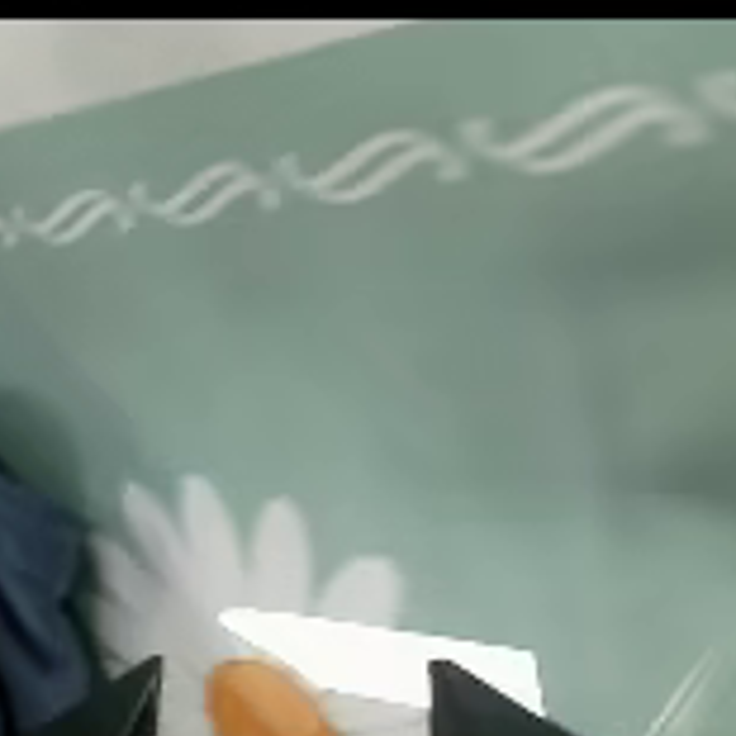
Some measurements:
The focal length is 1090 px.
**What's the depth to the spot at (505,733) (centimetres)?**
15.6

**Depth of the spot at (268,510) from the viewer (centimetres)?**
21.7

**I'd like the distance from the camera to the spot at (368,681). Report lengths in centimetres.**
21.7

**Compute the norm of the vector from the spot at (320,429) to the spot at (368,681). Report lengths in centimetres.**
5.5

**is the camera less than 10cm away from the spot at (249,505)**
no

**Say the depth of the spot at (239,111). Report lengths in centimetres.**
18.9

**Find the distance between the spot at (391,681) and the camera. Report lengths in centimetres.**
21.3

**What's the straight distance from the spot at (391,681) over to the spot at (239,111) (centimetres)?**
11.2

